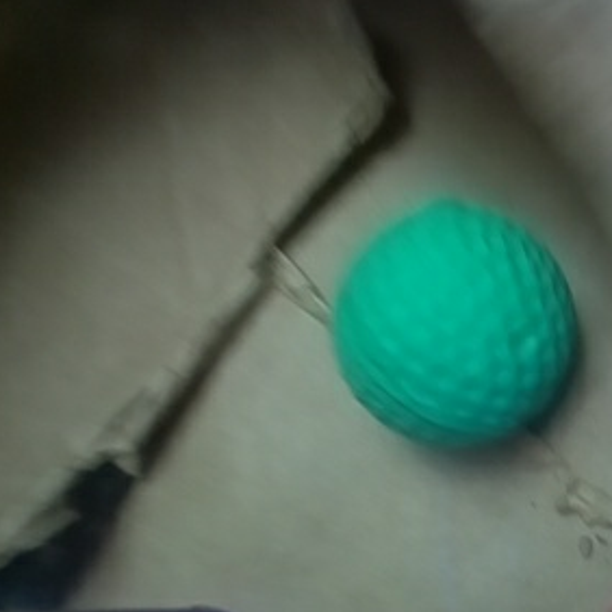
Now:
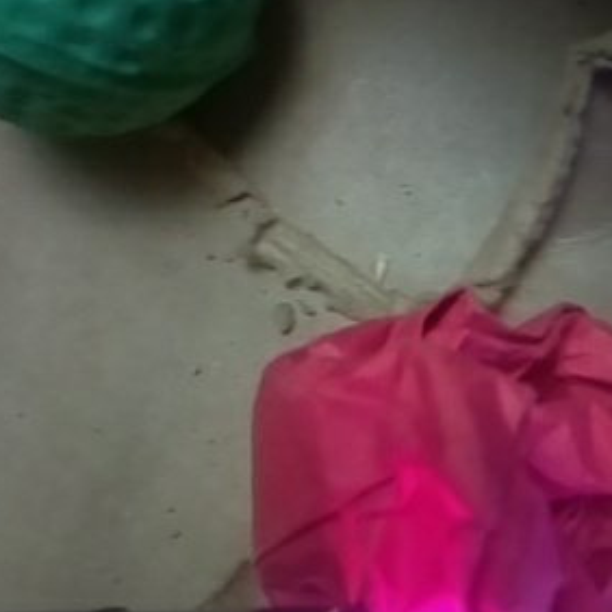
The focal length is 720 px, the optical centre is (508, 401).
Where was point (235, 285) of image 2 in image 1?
[551, 523]
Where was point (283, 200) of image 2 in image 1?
[580, 465]
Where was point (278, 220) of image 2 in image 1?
[579, 480]
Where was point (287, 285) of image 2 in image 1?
[587, 524]
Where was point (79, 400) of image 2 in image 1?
[447, 603]
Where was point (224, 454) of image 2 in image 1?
out of view
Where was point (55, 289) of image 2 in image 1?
[429, 529]
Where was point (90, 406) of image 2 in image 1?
[454, 608]
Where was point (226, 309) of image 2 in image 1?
[545, 540]
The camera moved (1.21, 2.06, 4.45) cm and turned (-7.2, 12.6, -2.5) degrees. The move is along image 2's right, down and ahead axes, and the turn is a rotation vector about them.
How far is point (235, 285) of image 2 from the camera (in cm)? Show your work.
Match in image 1: (551, 523)
Lens distortion: small
With the camera's turn undone = (551, 523) rotated by (7.2, -12.6, 2.5) degrees = (389, 430)
Parallax in x = 389 - 235 = 154 px
Pixels from centre = 389 - 508 = -119 px
Depth = (focal length * move right - pixels from centre * move ahead) / parallax = (720 * 1.21 - (-119) * 4.45) / 154 = (871.2 - (-529.55)) / 154 = 1400.75 / 154 = 9.1 cm
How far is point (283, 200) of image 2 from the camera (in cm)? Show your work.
Match in image 1: (580, 465)
Lens distortion: small
With the camera's turn undone = (580, 465) rotated by (7.2, -12.6, 2.5) degrees = (420, 374)
Parallax in y = 374 - 200 = 174 px
Pixels from centre = 374 - 401 = -27 px
Depth = (focal length * move down - pixels from centre * move ahead) / parallax = (720 * 2.06 - (-27) * 4.45) / 174 = (1483.2 - (-120.15)) / 174 = 1603.35 / 174 = 9.2 cm
